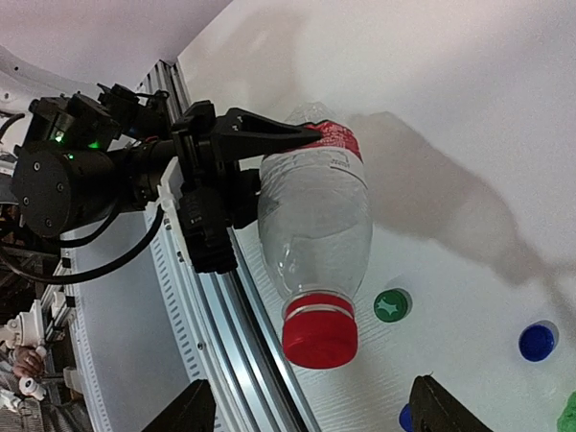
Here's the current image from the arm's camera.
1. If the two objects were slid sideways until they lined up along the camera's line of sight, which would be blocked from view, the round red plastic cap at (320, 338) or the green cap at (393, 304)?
the green cap
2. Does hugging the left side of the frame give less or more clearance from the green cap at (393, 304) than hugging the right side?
more
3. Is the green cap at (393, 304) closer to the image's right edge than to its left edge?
yes
